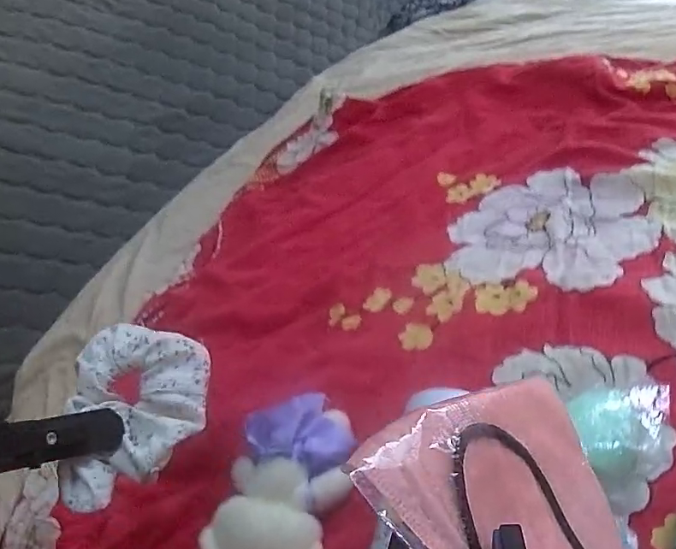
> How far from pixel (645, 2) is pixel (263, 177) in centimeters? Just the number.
82.4
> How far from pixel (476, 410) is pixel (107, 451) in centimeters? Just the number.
17.3
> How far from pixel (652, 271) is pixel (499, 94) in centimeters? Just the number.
35.3
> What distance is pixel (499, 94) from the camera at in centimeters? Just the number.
57.3
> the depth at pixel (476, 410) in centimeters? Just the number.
13.8
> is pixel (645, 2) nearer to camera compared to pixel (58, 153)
no
